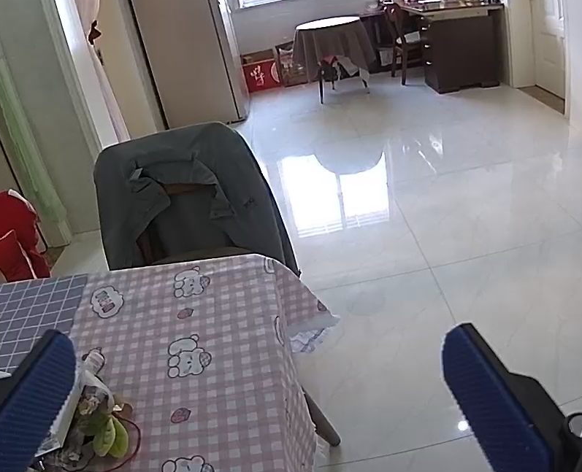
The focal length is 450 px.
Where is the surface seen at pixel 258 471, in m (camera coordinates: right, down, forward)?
(-0.031, 0.253, 0.433)

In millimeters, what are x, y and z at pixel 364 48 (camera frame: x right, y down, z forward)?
(663, -1617, 3641)

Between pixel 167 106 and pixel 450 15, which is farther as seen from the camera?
pixel 167 106

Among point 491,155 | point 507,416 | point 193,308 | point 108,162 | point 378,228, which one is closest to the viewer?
point 507,416

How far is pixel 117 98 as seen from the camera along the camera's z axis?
3.144 m

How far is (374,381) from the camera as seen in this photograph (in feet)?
4.428

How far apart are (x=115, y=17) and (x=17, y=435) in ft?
11.636

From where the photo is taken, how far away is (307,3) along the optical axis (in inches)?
174.85

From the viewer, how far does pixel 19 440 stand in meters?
0.079

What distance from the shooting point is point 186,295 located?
0.720 metres

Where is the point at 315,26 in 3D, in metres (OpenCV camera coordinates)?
(0.227, -1.770, 3.528)

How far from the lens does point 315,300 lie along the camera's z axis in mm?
868

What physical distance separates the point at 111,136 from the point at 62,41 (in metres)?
0.668

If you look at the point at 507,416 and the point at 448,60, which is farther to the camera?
the point at 448,60

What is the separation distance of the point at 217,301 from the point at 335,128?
9.183ft

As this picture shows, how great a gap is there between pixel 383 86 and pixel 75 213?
2946 millimetres

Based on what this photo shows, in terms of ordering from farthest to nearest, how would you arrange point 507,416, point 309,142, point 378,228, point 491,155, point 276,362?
point 309,142, point 491,155, point 378,228, point 276,362, point 507,416

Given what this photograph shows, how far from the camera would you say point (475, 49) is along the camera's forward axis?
340.3 centimetres

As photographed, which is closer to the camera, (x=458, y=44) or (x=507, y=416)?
(x=507, y=416)

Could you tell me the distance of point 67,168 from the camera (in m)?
2.360

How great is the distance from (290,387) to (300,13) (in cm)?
471.4

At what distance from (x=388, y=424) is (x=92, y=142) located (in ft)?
6.766

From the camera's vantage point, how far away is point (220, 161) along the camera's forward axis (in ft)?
4.134
